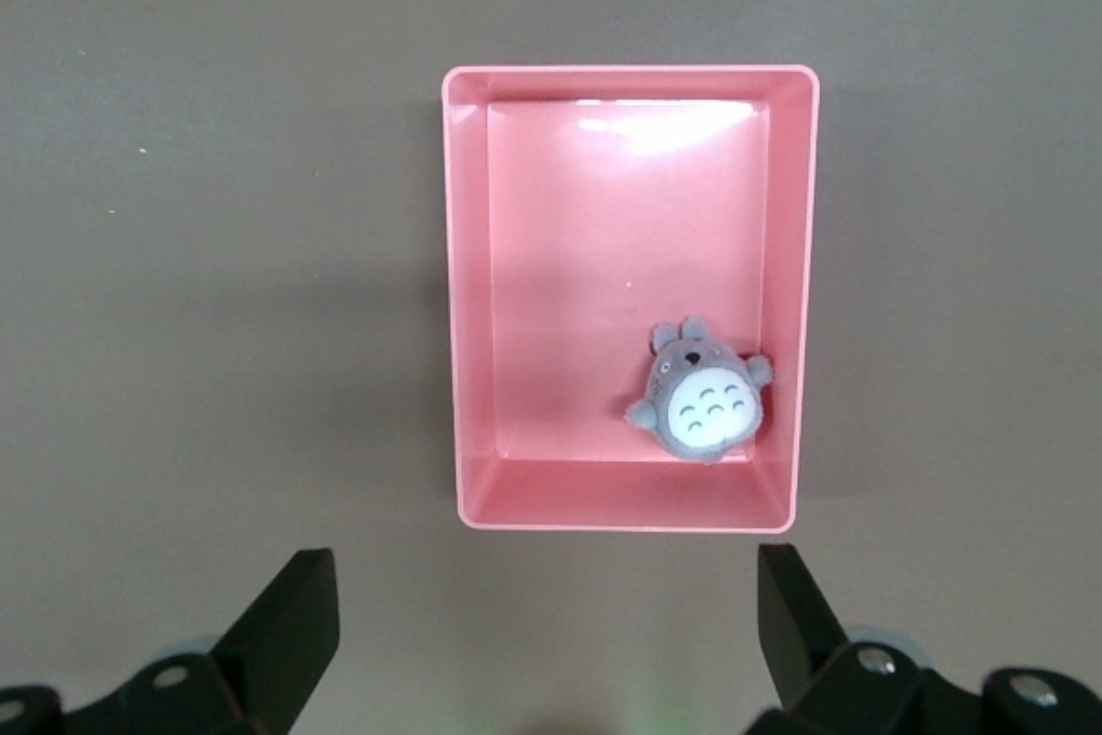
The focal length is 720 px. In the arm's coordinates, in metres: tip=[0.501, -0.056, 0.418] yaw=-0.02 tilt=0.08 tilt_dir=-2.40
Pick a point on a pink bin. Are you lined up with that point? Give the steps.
Pink bin: at (473, 314)
Going straight down, the gripper lands at: (607, 283)
Gap right in the image ≈ -0.099 m
Gap up in the image ≈ -0.016 m
Image right, in the arm's axes = (cos(yaw), sin(yaw)) = (cos(-0.02), sin(-0.02)) = (1.000, -0.020)
Image up, in the arm's axes = (-sin(yaw), cos(yaw)) = (0.020, 1.000)
Move = gap right × image right + gap up × image up = -0.099 × (1.000, -0.020) + (-0.016) × (0.020, 1.000) = (-0.099, -0.014) m
Goal = tip + move = (0.501, -0.056) + (-0.099, -0.014) = (0.402, -0.070) m
Distance to move = √((-0.099)² + (-0.014)²) = 0.100 m
Lined up (within 0.02 m)? 0.100 ≥ 0.02, so no
